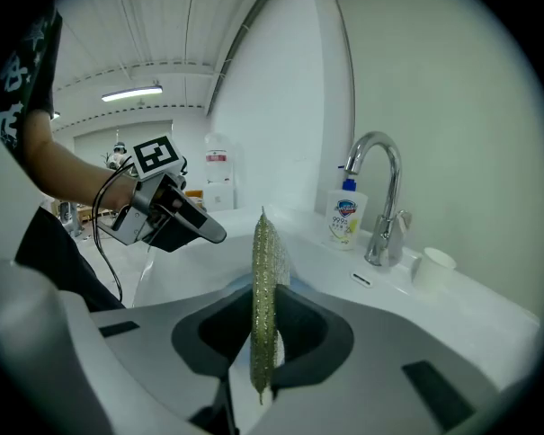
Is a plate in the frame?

No.

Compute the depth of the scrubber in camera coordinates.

Roughly 9.4 cm from the viewpoint.

